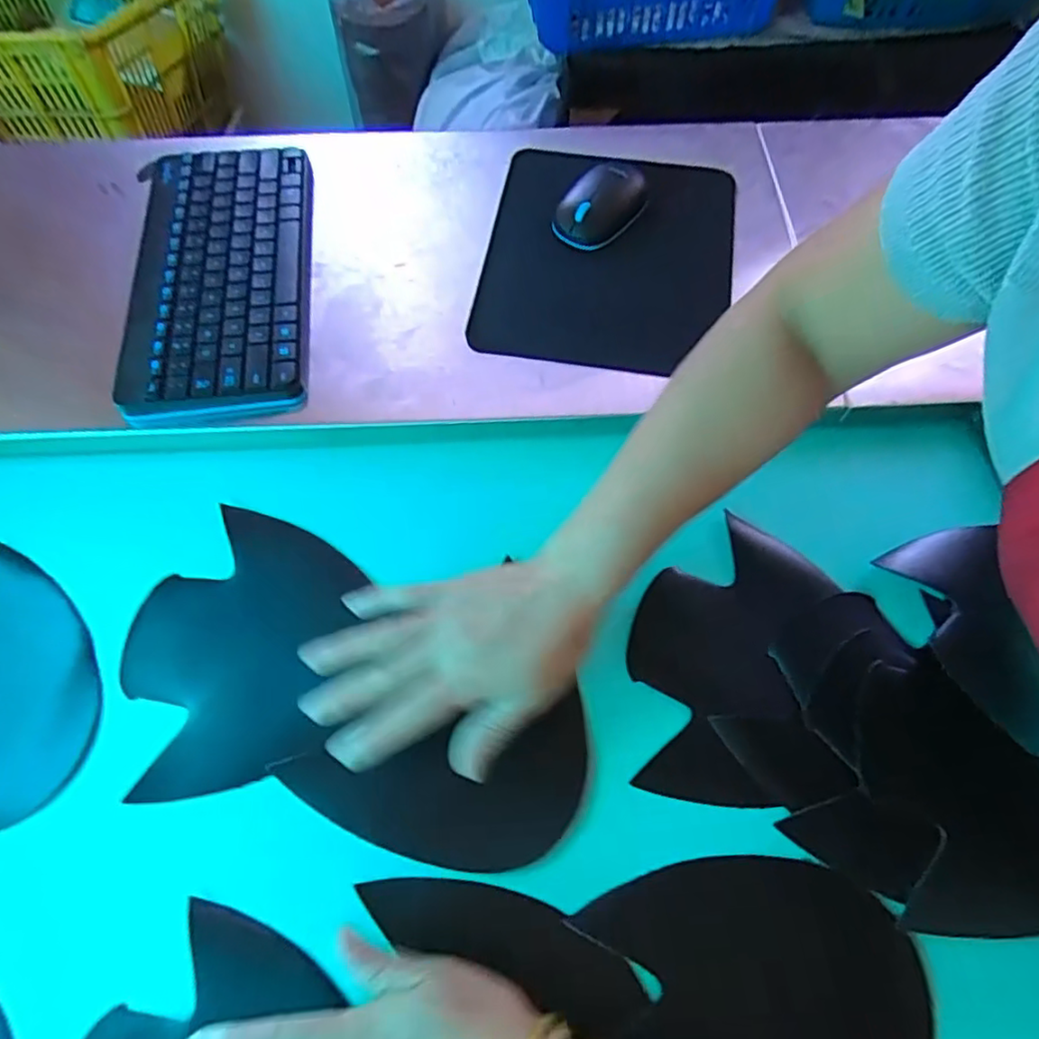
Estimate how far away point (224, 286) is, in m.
0.519
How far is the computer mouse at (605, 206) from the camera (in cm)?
55.6
